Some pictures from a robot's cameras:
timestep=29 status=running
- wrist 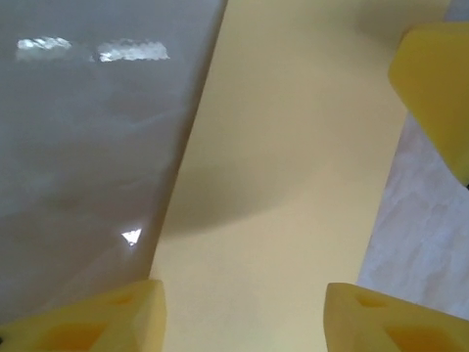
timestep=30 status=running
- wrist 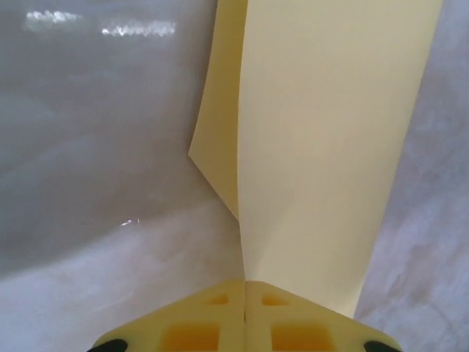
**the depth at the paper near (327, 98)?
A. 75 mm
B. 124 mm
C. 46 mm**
B.

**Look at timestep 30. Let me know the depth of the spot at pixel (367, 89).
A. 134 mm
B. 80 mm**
A.

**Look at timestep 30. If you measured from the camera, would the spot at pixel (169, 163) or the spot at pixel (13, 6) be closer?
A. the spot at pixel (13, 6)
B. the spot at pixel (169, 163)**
A.

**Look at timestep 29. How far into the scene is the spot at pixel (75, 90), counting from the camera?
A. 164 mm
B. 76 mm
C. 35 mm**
B.

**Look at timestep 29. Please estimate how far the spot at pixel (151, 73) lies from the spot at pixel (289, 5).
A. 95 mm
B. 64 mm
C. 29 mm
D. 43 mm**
D.

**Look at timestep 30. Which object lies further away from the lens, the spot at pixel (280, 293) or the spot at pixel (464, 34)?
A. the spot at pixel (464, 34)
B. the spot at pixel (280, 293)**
A.

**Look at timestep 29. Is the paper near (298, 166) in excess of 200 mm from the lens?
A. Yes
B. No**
B.

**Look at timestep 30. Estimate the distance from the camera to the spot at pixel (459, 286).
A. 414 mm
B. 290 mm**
B.

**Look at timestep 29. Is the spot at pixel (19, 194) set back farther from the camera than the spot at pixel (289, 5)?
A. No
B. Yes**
A.

